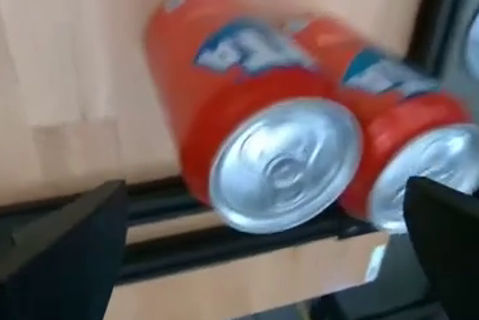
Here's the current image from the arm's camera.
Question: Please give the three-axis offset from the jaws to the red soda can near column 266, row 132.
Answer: 0.00 metres to the right; 0.00 metres up; 0.05 metres forward

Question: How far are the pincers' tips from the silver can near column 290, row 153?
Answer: approx. 0.05 metres

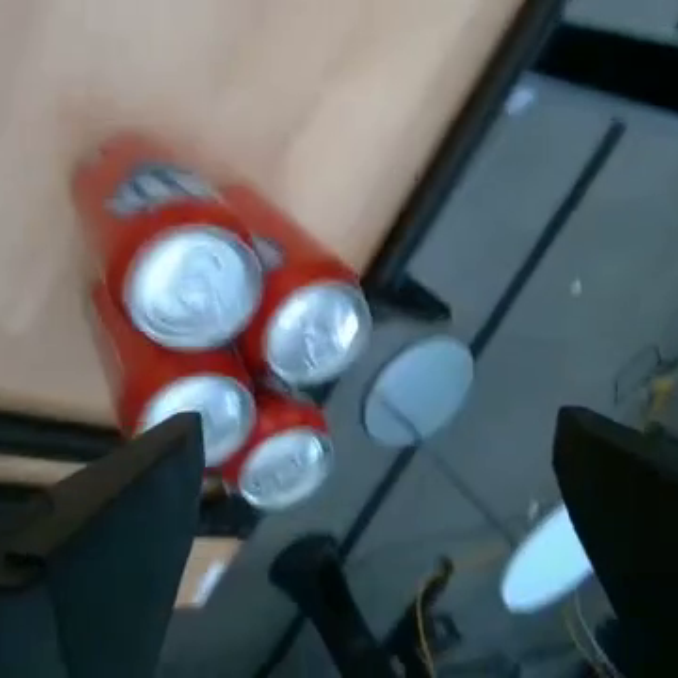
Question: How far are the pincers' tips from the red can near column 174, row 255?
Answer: approx. 0.17 metres

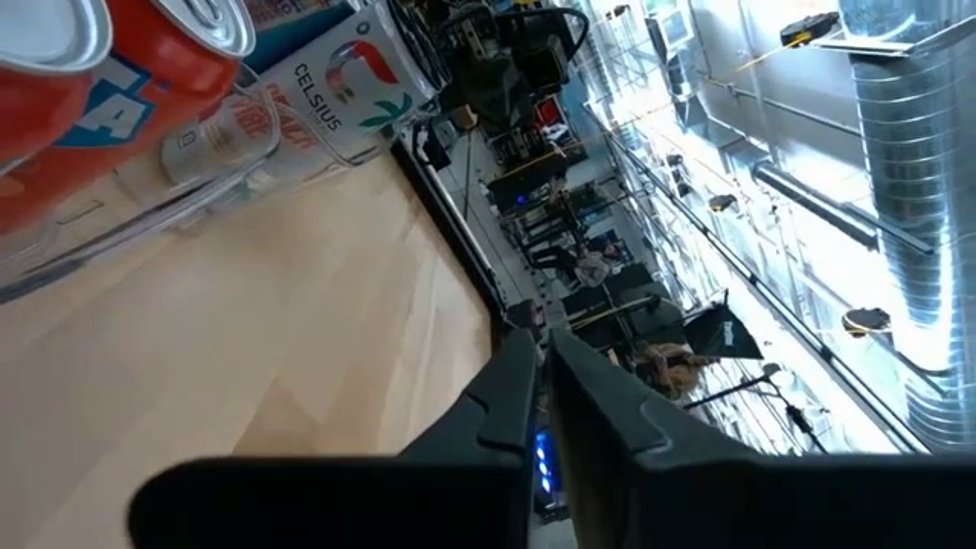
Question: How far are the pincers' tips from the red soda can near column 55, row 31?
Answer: approx. 0.12 metres

